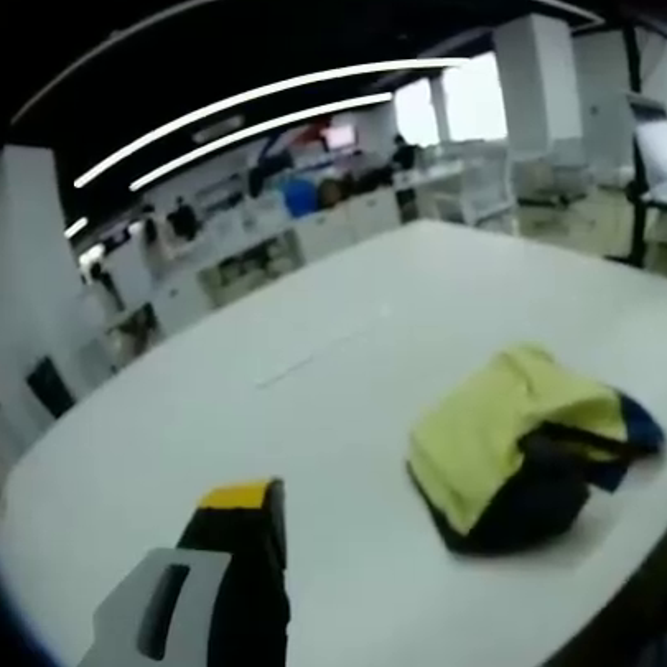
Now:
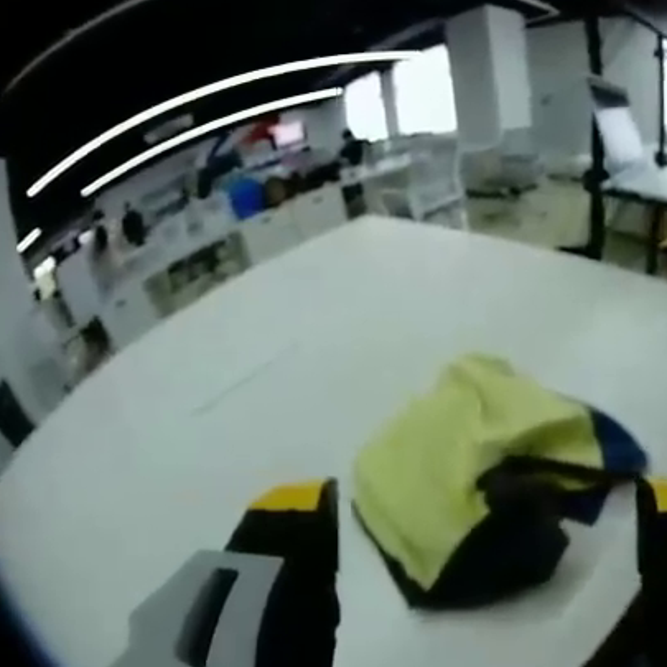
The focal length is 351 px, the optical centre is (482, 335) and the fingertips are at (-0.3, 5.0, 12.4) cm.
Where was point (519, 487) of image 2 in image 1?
[552, 454]
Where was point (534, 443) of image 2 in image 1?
[568, 417]
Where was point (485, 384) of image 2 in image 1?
[529, 368]
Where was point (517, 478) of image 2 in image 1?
[552, 445]
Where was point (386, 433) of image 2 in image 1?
[440, 407]
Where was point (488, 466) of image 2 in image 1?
[528, 431]
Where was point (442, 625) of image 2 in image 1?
[475, 568]
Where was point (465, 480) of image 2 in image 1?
[508, 444]
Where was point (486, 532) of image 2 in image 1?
[521, 481]
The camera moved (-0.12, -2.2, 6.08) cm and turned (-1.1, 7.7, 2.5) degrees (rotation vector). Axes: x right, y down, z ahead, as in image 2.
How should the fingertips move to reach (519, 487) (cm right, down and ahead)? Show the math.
Match in image 1: (552, 454)
Lens distortion: too large to triangulate
Depth ≈ 24.2 cm
Right of the camera ≈ 2.7 cm
Down from the camera ≈ 11.3 cm
From the fingertips = (right, down, depth) − fingertips = (2.7, 11.3, 24.2) − (-0.3, 5.0, 12.4) = (3.0, 6.3, 11.8) cm
Between the fingers? no
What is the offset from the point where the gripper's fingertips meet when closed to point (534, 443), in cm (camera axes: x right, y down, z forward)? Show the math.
Match in image 1: (568, 417)
Lens distortion: small
Corrected for the turn = (568, 417) rotated by (1.1, -7.7, -2.5) degrees = (522, 405)
Parallax in y = 405 − 443 = -38 px
Pixels from centre = 405 − 335 = 70 px
Depth = (focal length × move down − pixels from centre × move ahead) / parallax = (351 × (-2.2) − 70 × 6.08) / (-38) = (-772.2 − 425.6) / (-38) = -1197.8 / (-38) = 31.5 cm
Right of the camera ≈ 4.8 cm
Down from the camera ≈ 10.2 cm
From the fingertips = (right, down, depth) − fingertips = (4.8, 10.2, 31.5) − (-0.3, 5.0, 12.4) = (5.1, 5.2, 19.1) cm
Between the fingers? no
